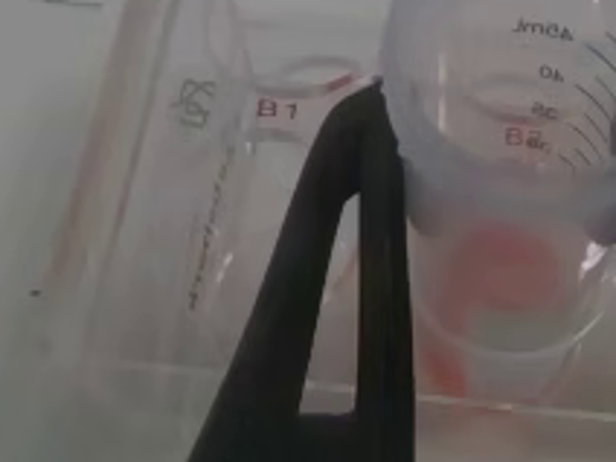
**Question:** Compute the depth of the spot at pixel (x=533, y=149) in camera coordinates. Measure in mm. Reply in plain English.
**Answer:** The camera sees the spot at pixel (x=533, y=149) at a depth of 124 mm.

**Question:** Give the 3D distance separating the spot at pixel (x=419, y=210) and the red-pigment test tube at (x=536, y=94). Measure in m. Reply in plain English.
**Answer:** Going straight from the spot at pixel (x=419, y=210) to the red-pigment test tube at (x=536, y=94) covers 0.023 m.

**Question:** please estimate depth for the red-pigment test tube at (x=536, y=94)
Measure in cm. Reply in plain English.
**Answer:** The z-distance from the camera to the red-pigment test tube at (x=536, y=94) is 11.7 cm.

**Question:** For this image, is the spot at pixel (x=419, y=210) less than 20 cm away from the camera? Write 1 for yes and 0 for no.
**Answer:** 1

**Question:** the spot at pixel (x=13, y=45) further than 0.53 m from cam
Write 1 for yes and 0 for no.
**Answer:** 0

